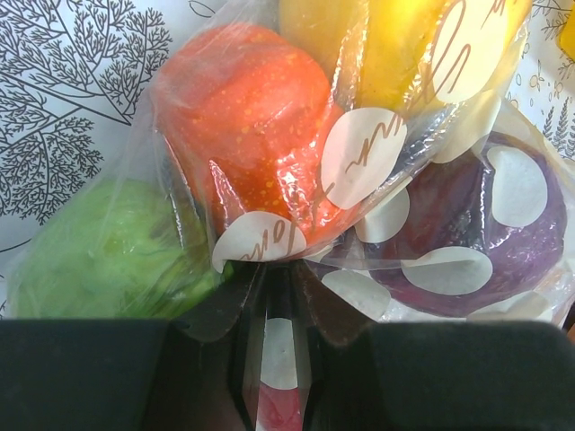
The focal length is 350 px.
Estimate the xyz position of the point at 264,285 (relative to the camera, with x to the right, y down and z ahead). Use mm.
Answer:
(-6, 24, 128)

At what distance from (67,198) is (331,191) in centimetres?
10.8

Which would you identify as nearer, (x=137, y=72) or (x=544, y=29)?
(x=137, y=72)

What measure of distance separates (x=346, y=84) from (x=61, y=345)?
98mm

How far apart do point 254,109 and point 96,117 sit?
75 mm

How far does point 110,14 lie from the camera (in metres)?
0.129

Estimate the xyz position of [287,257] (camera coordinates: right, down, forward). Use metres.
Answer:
(0.002, 0.013, 0.122)

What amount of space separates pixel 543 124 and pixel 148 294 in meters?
0.304

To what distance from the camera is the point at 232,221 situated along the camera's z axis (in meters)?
0.105

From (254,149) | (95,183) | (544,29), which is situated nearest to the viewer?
(254,149)

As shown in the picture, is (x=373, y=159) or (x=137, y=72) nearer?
(x=373, y=159)

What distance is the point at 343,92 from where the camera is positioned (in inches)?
4.14

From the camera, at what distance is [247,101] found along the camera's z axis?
102 mm

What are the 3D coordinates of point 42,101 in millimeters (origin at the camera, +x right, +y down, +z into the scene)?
(-88, -43, 129)

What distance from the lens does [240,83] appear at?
10.3 cm

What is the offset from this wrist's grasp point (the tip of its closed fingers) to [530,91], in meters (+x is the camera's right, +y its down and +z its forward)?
(0.179, -0.109, 0.098)

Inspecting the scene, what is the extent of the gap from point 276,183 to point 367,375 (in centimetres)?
7.2

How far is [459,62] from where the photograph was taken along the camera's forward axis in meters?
0.109

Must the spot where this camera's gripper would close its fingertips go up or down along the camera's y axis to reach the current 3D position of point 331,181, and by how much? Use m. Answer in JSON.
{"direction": "up", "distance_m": 0.029}

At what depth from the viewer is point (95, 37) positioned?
0.130m

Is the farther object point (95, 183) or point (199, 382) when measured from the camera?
point (95, 183)

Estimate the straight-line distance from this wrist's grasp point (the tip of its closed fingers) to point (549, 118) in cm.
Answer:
25.8

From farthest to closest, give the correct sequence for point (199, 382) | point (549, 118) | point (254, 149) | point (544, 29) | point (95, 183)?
point (549, 118), point (544, 29), point (95, 183), point (254, 149), point (199, 382)

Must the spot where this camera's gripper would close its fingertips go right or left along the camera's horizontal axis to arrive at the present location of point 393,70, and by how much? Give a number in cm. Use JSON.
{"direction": "right", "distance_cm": 3.6}

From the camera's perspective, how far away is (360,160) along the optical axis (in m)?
0.109

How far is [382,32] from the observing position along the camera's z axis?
0.104 metres

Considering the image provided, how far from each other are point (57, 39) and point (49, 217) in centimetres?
6.6
